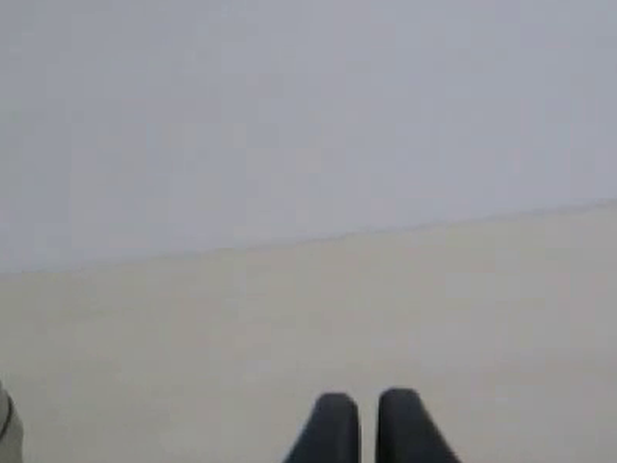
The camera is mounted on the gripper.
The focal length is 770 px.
**Question:** Give the depth of the point at (429, 396) relative to the camera. (in centimeters) A rough figure will do.
**Answer:** Around 47 cm.

**Question:** need distance the point at (332, 128) to the point at (426, 72)
(in centimeters) A rough figure will do.
**Answer:** Around 9 cm.

**Question:** Distance of the point at (33, 399) from the lens? (in centimeters) A rough figure will do.
**Answer:** Around 56 cm.

**Question:** how far is the point at (429, 396) from the point at (33, 399) in real life
(in centimeters) A rough figure will do.
**Answer:** Around 29 cm.

